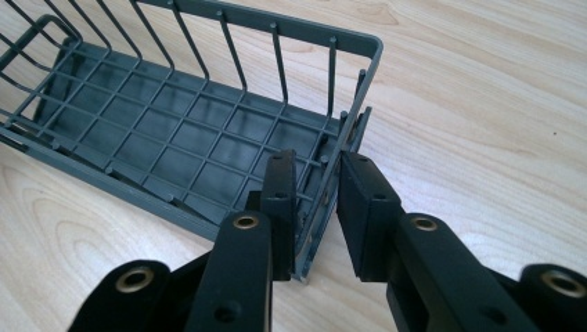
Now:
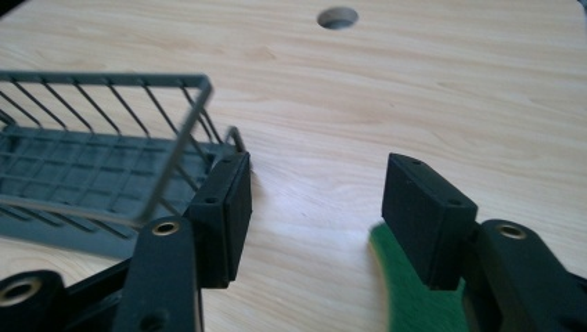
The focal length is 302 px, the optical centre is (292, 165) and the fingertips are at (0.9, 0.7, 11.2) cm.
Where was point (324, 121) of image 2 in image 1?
[457, 134]
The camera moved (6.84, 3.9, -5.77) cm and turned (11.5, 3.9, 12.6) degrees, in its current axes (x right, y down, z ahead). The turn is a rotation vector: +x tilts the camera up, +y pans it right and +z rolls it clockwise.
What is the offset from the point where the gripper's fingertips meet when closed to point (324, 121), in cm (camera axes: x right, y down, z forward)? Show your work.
Same point in image 1: (457, 134)
Lens distortion: small
Without the rotation = (457, 134) rotated by (-11.5, -3.9, -12.6) degrees = (426, 163)
Shift in x = 426 − 324 = 102 px
Pixels from centre = 426 − 292 = 134 px
Depth = (focal length × move right − pixels from centre × move ahead) ÷ shift = (302 × 6.84 − 134 × (-5.77)) ÷ 102 = (2065.68 − (-773.18)) ÷ 102 = 2838.86 ÷ 102 = 27.8 cm
Right of the camera = (x − centre x) × depth ÷ focal length = (324 − 292) × 27.8 ÷ 302 = 2.9 cm
Down from the camera = (y − centre y) × depth ÷ focal length = (121 − 165) × 27.8 ÷ 302 = -4.1 cm
From the fingertips = (right, down, depth) − fingertips = (2.9, -4.1, 27.8) − (0.9, 0.7, 11.2) = (2.0, -4.8, 16.6) cm
Between the fingers? no
